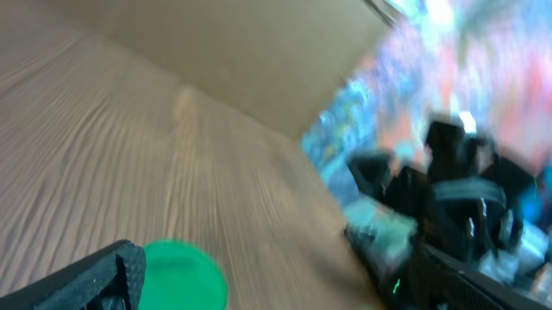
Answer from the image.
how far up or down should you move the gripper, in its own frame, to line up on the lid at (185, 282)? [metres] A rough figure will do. 0.07 down
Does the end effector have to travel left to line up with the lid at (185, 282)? Yes
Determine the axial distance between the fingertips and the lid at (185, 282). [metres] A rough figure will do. 0.05
